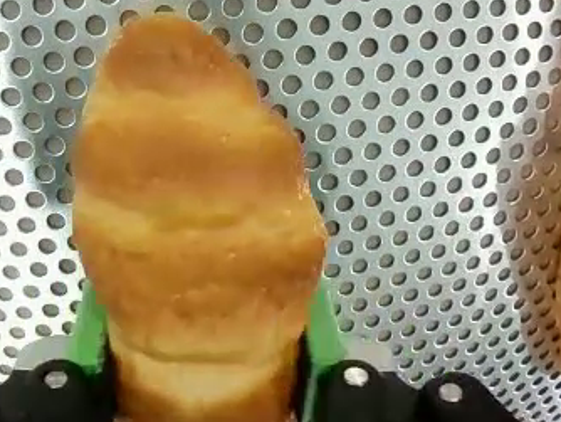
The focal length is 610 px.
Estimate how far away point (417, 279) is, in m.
0.169
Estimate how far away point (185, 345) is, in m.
0.104
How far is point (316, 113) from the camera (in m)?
0.150
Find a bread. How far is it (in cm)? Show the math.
Location: (197, 226)
Edges: (91, 283), (324, 237)
Span in the image = sqrt((324 - 91)^2 + (283 - 237)^2) = 237 px
True span: about 4.4 cm
Depth = focal length * true span / span in the image = 610 * 4.4 / 237 = 11.3 cm
